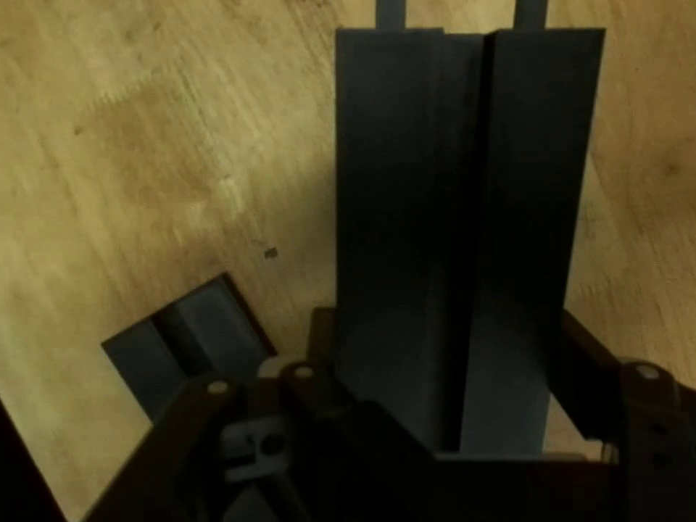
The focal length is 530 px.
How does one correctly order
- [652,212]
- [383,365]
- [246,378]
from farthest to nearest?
1. [652,212]
2. [246,378]
3. [383,365]

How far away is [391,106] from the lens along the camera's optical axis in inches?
5.30

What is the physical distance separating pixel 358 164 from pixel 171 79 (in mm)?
144

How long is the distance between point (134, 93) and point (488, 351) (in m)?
0.193

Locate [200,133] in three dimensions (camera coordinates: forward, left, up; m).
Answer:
(0.244, 0.068, 0.059)

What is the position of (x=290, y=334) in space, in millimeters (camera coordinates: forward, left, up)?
(258, 28, -36)

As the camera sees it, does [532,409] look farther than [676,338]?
No

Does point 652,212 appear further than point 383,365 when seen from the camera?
Yes

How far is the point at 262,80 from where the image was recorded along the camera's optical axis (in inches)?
9.49

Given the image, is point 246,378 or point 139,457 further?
point 246,378

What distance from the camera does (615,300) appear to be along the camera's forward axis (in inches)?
10.01

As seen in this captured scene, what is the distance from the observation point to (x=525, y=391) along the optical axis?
0.155m

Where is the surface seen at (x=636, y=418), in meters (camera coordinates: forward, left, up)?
(0.098, -0.053, -0.029)

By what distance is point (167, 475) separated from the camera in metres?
0.087

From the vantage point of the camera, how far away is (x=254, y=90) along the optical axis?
0.793 feet

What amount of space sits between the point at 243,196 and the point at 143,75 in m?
0.070

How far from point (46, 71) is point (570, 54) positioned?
0.734ft

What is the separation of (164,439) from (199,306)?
0.435 ft

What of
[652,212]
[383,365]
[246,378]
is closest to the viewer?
[383,365]

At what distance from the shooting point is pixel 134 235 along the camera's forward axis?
251 mm

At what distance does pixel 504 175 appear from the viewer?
0.138 m

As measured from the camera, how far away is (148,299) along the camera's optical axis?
0.833 feet

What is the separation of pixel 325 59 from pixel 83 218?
5.31 inches
